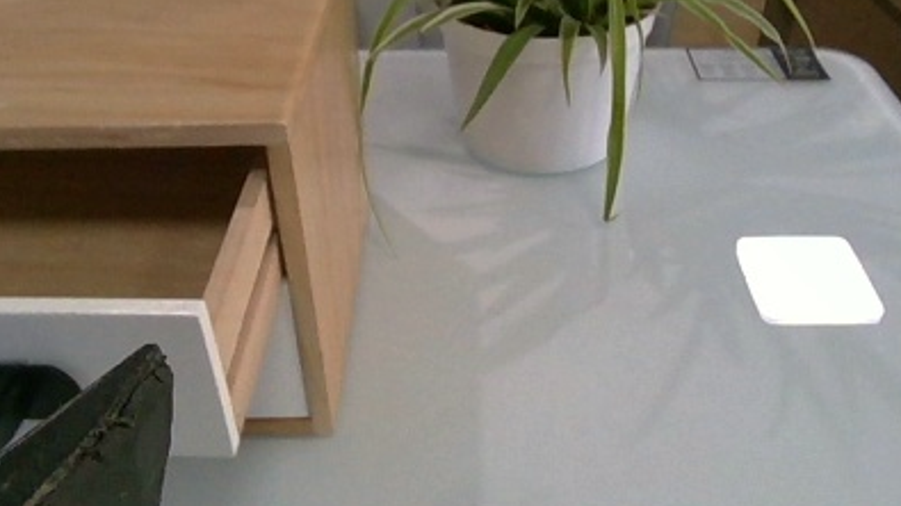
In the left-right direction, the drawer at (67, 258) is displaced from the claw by 21.4 cm left.
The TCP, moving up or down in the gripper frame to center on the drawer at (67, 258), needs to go 19.4 cm down.
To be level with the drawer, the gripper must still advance 30.3 cm.
